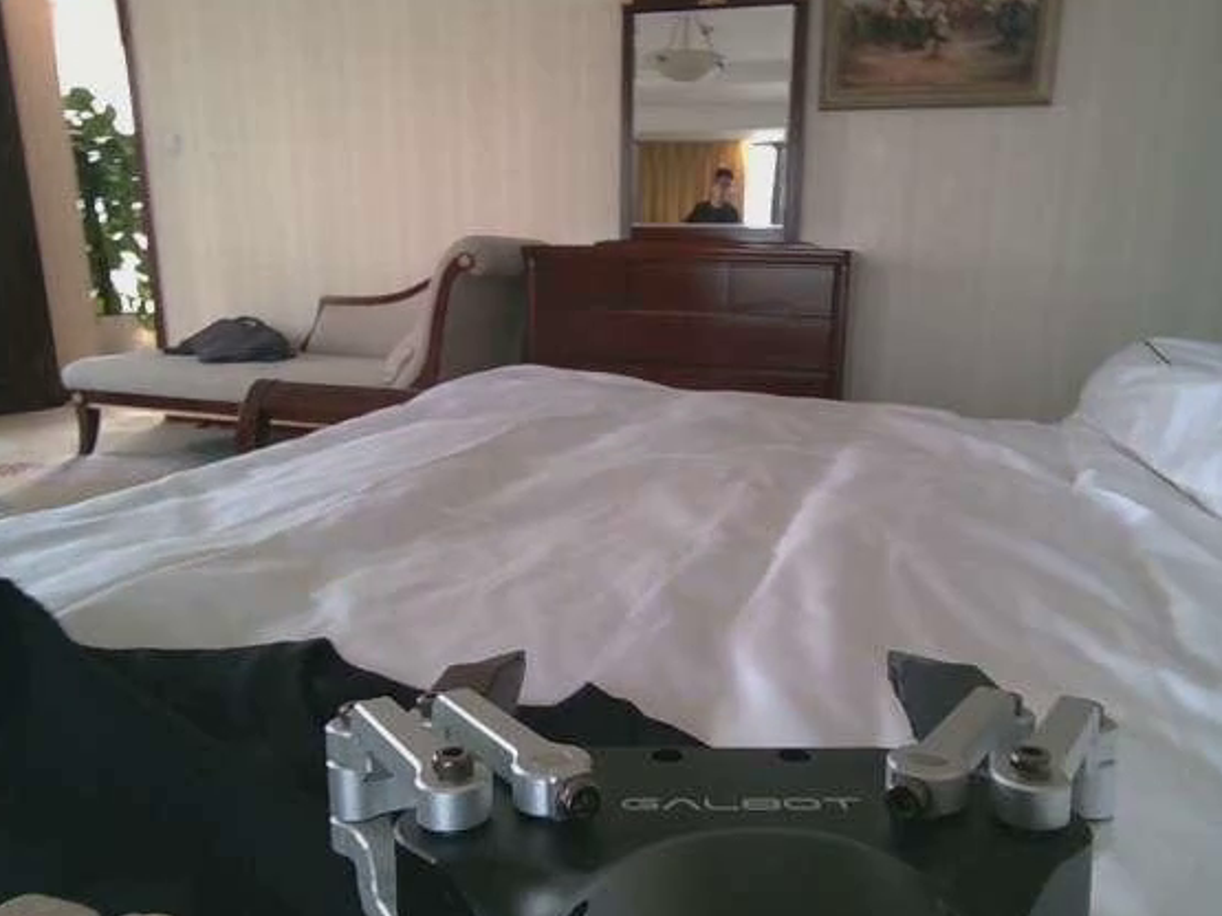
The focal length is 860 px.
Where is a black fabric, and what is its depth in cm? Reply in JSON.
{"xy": [245, 337], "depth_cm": 345.9}
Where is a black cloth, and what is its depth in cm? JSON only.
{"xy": [705, 214], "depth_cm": 331.1}
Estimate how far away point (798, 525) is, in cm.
74.1
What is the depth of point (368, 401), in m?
1.666
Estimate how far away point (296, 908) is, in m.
0.317
